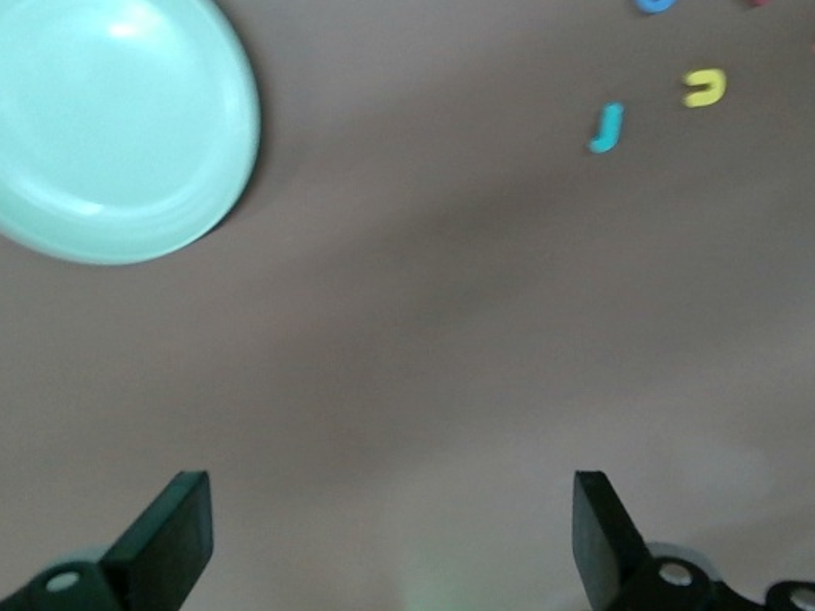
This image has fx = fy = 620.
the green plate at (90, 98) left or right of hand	left
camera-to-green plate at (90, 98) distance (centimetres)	38.2
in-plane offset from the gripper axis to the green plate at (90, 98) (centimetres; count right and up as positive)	-20.4, 13.9
